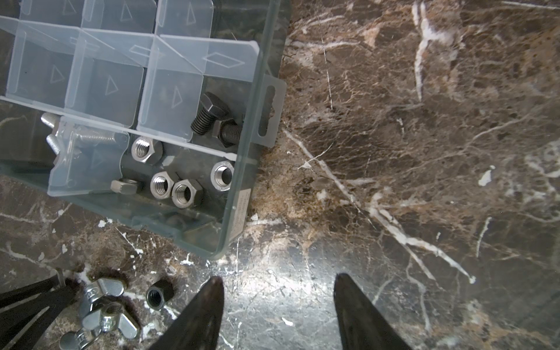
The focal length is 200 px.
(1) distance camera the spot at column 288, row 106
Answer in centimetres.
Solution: 17.1 centimetres.
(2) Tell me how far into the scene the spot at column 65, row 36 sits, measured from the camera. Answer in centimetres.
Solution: 17.2 centimetres.
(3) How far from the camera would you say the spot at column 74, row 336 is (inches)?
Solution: 7.9 inches.
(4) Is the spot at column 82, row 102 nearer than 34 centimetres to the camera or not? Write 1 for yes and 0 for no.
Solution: 1
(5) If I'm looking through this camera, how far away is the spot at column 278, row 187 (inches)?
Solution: 6.7 inches.
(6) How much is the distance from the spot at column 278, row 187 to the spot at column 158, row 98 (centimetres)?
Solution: 11.1 centimetres.
